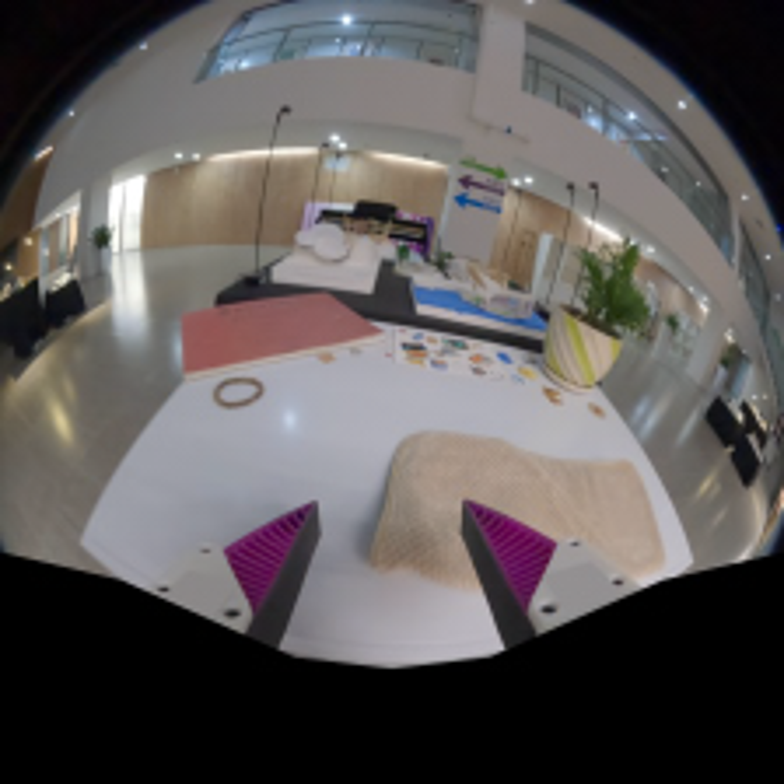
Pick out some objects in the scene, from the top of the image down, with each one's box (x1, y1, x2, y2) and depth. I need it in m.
potted green plant: [542, 238, 651, 392], 0.497 m
red book: [182, 294, 385, 378], 0.481 m
sticker sheet: [396, 326, 542, 385], 0.584 m
beige cloth: [371, 434, 665, 588], 0.294 m

